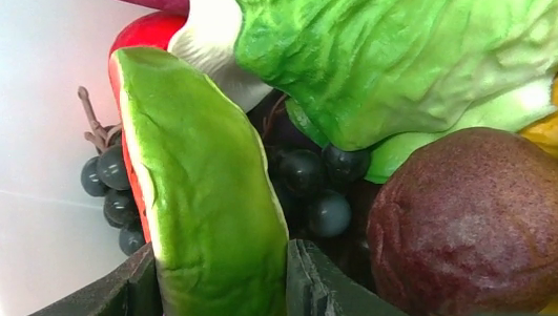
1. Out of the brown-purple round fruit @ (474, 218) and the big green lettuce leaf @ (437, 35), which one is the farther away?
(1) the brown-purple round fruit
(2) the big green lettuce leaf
2
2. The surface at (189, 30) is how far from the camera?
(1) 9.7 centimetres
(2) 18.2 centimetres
2
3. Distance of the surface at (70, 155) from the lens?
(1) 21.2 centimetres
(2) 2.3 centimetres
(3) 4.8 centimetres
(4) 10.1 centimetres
1
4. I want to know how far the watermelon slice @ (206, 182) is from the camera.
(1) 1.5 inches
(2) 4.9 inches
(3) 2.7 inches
2
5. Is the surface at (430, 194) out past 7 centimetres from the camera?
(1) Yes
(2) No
1
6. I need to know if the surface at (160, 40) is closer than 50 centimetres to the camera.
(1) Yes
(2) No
1
